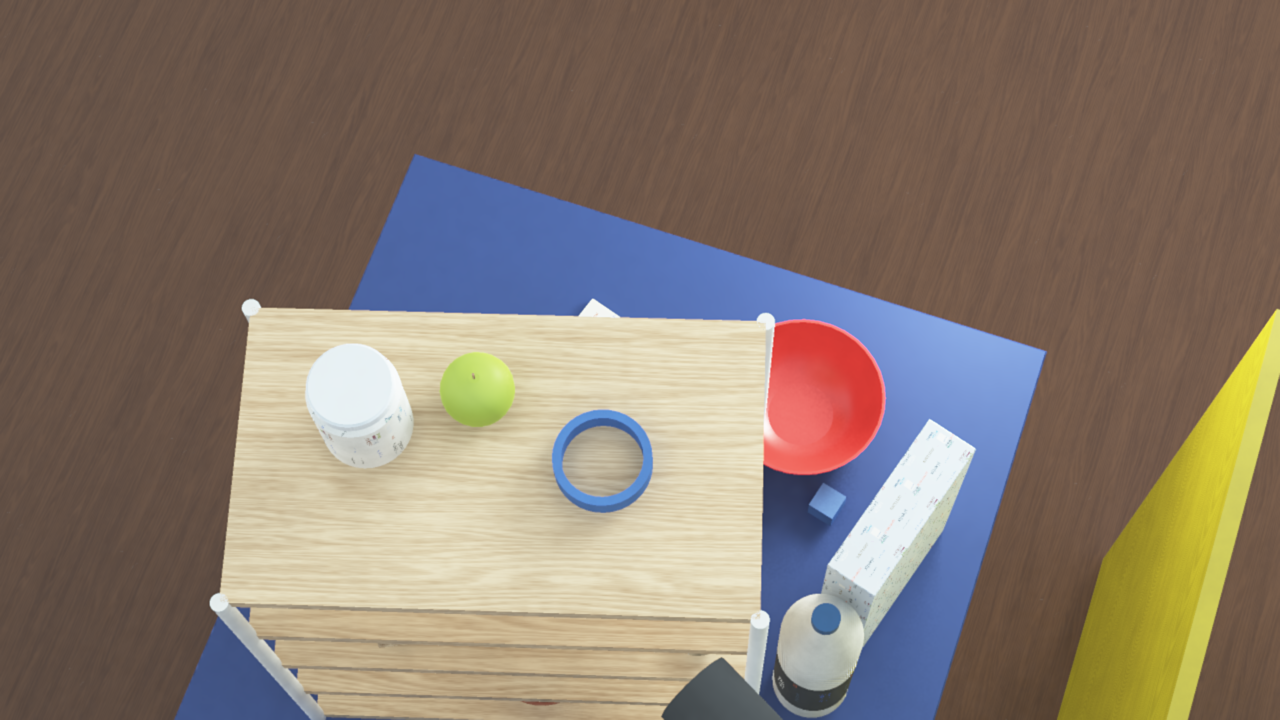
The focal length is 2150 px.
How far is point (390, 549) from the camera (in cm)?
196.9
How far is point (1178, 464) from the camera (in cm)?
274.1
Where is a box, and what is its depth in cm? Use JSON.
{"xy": [899, 526], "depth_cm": 221.2}
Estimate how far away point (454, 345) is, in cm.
203.7
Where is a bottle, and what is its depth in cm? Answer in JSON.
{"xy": [817, 654], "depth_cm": 222.3}
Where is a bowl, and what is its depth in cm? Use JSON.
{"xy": [819, 398], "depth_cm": 259.1}
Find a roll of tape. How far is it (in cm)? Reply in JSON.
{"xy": [589, 423], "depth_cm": 199.2}
